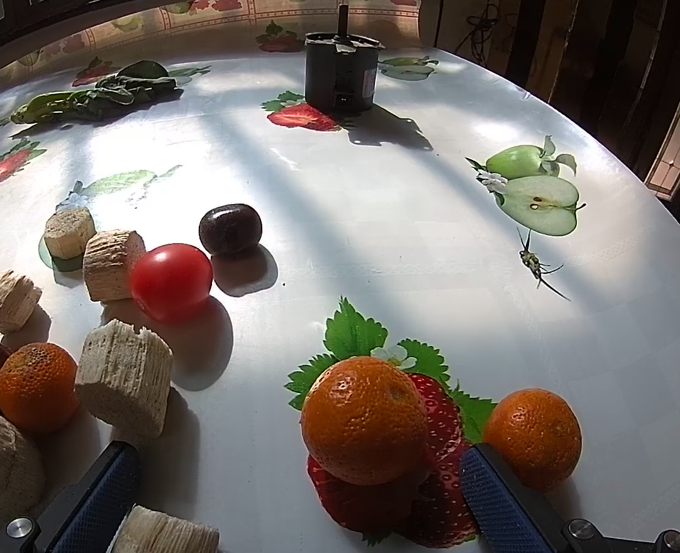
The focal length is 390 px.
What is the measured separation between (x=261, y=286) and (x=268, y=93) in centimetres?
23.5

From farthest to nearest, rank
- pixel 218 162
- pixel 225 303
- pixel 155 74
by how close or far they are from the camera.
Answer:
pixel 155 74
pixel 218 162
pixel 225 303

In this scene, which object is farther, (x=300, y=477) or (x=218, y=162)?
(x=218, y=162)

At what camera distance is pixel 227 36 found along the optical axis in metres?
0.443

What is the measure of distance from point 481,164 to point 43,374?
267 millimetres

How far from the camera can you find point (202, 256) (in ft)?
0.430

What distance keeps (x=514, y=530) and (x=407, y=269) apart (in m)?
0.114

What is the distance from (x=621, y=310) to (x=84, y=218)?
0.266 m

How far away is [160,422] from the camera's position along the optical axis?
0.095m

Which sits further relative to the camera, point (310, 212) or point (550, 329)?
point (310, 212)

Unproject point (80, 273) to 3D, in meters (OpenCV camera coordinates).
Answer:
(-0.119, -0.005, 0.149)

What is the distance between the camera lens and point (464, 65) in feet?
1.207

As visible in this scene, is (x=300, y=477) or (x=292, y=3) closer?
(x=300, y=477)

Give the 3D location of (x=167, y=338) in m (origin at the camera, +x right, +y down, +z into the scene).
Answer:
(-0.063, 0.021, 0.129)

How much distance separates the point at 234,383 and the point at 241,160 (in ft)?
0.490

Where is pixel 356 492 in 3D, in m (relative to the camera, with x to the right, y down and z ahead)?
(0.006, 0.061, 0.098)

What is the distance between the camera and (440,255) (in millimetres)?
175

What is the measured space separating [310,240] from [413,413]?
101 mm

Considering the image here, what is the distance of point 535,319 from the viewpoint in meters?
0.153

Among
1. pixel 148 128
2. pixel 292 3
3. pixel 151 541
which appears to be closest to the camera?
pixel 151 541

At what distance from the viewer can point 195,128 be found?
10.05 inches

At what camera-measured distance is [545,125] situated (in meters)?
0.251

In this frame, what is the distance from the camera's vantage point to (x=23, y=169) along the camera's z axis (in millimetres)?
220
